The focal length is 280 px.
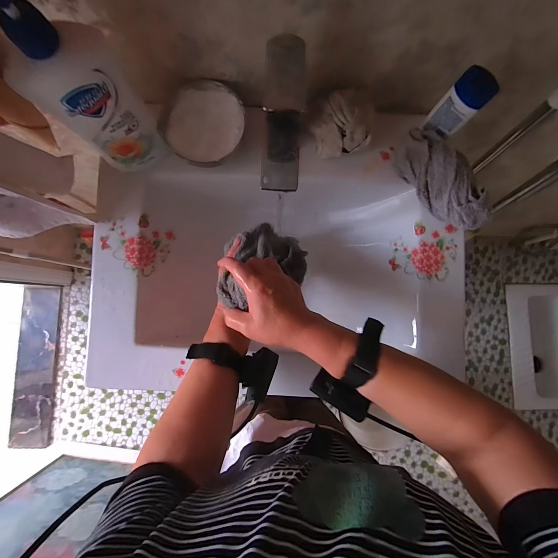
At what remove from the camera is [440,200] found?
418mm

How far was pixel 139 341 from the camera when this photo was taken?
17.90 inches

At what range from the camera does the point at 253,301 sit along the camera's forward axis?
326 mm

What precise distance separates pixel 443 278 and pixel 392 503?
351 millimetres

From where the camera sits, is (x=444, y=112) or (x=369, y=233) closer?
(x=444, y=112)

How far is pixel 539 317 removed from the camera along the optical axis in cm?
134.0

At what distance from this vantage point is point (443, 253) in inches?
17.94

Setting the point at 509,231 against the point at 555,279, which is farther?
the point at 555,279

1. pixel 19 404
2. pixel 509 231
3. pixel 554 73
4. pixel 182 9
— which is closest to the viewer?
pixel 182 9

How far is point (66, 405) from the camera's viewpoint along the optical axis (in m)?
1.21

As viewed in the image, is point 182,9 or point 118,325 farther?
point 118,325

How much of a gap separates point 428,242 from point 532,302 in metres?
1.30

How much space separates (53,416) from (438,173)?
63.26 inches

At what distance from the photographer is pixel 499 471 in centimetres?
22.6

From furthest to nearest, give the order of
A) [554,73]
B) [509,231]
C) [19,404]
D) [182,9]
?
[19,404]
[509,231]
[554,73]
[182,9]

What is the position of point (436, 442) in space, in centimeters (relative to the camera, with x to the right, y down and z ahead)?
(15.1, 15.7, 27.1)

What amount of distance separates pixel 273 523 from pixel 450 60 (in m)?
0.53

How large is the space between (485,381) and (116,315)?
1.50m

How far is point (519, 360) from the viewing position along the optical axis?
130.3 centimetres

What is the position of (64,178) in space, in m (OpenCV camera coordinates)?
(-0.305, -0.143, 0.403)

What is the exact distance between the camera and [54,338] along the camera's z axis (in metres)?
1.23

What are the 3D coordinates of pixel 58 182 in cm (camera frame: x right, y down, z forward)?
(-31.2, -13.7, 40.1)

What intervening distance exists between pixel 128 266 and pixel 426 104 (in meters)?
0.54
